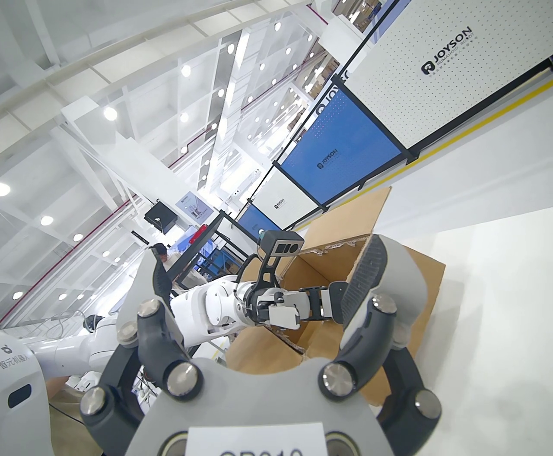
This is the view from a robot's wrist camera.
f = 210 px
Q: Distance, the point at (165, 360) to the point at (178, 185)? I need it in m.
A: 4.91
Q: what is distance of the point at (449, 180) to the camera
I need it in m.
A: 1.48
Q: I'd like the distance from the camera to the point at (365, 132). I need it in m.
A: 2.24
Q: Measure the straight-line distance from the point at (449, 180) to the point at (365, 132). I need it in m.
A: 1.08
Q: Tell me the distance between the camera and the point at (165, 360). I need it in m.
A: 0.07
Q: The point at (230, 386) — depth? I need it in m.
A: 0.06
